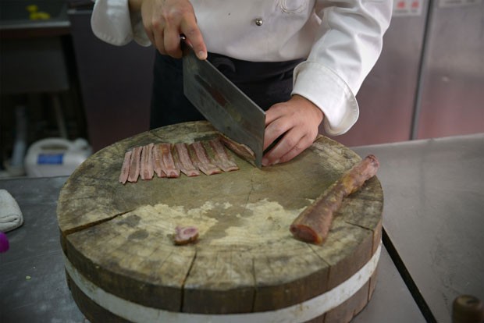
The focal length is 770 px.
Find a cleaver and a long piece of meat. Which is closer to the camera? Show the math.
Cleaver: pixel (223, 102), depth ≈ 118.3 cm
Long piece of meat: pixel (332, 202), depth ≈ 104.5 cm
Comparison: 104.5 < 118.3
Closer to the camera: long piece of meat
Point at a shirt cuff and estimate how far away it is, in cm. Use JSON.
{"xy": [327, 96], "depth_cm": 119.6}
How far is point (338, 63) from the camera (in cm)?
120.8
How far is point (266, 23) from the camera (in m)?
1.267
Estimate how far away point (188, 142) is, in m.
1.248
